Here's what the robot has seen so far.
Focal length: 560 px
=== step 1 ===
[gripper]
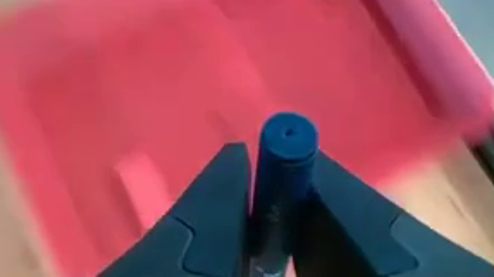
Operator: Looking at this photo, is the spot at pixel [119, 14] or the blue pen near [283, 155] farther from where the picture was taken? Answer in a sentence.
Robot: Between the spot at pixel [119, 14] and the blue pen near [283, 155], the object deeper in the scene is the spot at pixel [119, 14].
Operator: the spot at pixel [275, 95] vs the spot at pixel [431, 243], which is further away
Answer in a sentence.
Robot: Of the spot at pixel [275, 95] and the spot at pixel [431, 243], the one with the larger depth is the spot at pixel [275, 95].
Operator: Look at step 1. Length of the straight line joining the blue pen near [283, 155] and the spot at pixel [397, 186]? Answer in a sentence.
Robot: The straight-line distance between the blue pen near [283, 155] and the spot at pixel [397, 186] is 31.0 cm.
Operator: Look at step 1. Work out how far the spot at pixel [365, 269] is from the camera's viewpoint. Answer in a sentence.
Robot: The z-distance from the camera to the spot at pixel [365, 269] is 6.6 cm.
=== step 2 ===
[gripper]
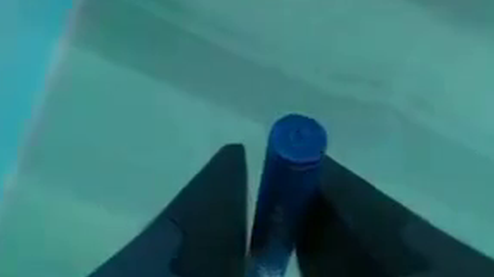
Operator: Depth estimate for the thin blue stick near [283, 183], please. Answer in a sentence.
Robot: The thin blue stick near [283, 183] lies at roughly 8.5 cm from the camera.
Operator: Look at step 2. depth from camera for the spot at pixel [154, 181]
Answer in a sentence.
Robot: Judging by eye, the spot at pixel [154, 181] is 15.7 cm from the camera.
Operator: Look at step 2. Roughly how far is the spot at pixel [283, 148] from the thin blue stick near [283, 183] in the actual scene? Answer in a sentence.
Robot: Going straight from the spot at pixel [283, 148] to the thin blue stick near [283, 183] covers 0.6 cm.
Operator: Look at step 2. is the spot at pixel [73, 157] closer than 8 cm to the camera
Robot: no
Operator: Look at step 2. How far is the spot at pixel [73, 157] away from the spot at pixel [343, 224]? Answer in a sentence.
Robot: Going straight from the spot at pixel [73, 157] to the spot at pixel [343, 224] covers 10.0 cm.
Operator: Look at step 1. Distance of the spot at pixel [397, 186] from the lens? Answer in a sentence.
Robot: Judging by eye, the spot at pixel [397, 186] is 37.6 cm from the camera.
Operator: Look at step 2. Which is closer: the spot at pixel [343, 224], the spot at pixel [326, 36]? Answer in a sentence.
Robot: Of the spot at pixel [343, 224] and the spot at pixel [326, 36], the lower depth value goes to the spot at pixel [343, 224].
